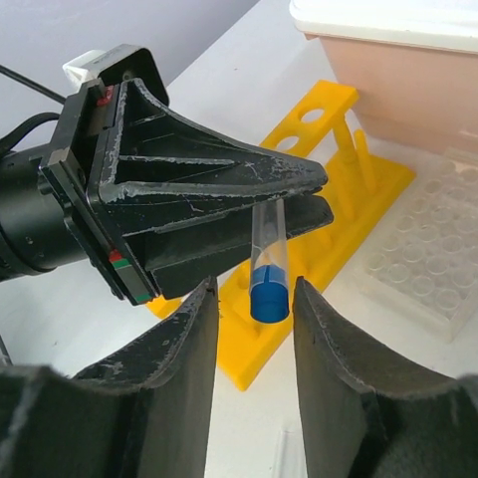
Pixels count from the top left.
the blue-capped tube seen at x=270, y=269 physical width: 1.2cm
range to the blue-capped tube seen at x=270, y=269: 14.0cm
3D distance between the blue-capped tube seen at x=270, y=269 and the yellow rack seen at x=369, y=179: 24.7cm
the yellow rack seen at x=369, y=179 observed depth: 36.3cm
